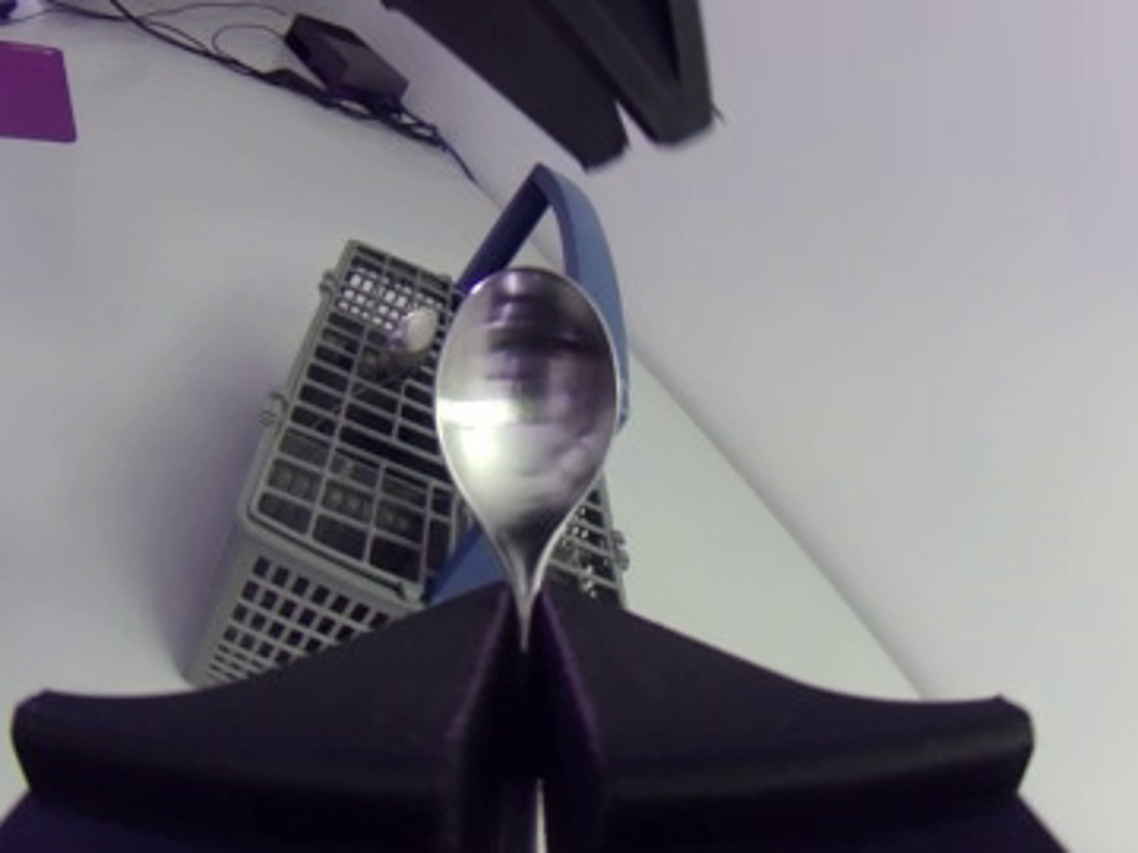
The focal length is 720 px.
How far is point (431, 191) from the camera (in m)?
0.856
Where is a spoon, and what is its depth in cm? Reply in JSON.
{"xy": [532, 361], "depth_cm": 10.5}
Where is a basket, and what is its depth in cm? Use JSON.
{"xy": [355, 519], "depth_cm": 22.9}
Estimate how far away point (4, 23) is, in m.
0.583
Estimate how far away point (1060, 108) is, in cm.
48.3
